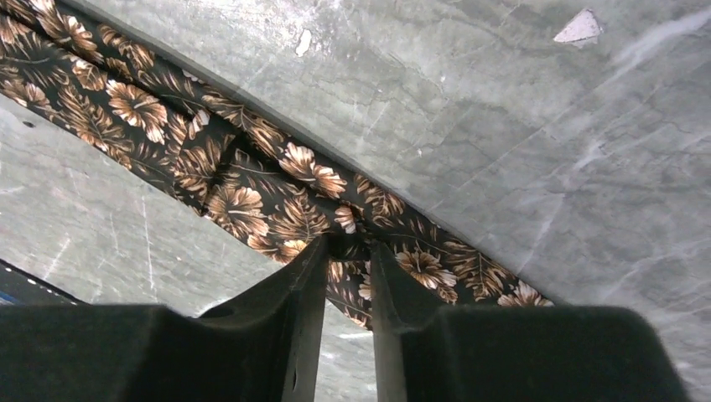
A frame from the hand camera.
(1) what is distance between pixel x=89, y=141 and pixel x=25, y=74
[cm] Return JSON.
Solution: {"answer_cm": 3.2}
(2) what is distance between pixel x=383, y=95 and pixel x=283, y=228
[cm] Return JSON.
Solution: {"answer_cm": 7.2}
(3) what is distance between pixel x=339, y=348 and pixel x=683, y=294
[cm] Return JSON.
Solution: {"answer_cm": 16.2}
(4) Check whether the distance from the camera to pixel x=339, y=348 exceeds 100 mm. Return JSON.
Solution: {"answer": true}
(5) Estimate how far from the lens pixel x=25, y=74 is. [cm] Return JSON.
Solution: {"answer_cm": 14.5}
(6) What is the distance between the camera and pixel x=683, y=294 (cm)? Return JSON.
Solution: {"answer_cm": 12.4}
